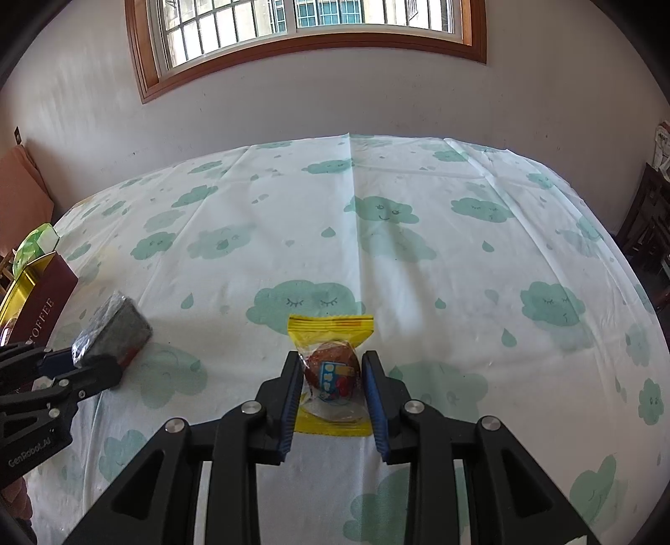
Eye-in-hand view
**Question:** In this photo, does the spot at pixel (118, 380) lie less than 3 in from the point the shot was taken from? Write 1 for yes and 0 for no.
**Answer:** 0

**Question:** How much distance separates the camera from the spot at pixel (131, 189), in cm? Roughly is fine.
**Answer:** 38

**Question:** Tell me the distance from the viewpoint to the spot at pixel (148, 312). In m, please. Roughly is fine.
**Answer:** 0.17

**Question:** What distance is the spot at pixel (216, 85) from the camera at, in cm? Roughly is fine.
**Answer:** 76

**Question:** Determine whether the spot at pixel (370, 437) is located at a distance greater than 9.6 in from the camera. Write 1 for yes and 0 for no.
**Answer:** 0

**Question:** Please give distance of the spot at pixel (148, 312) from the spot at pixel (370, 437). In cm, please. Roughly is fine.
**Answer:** 18

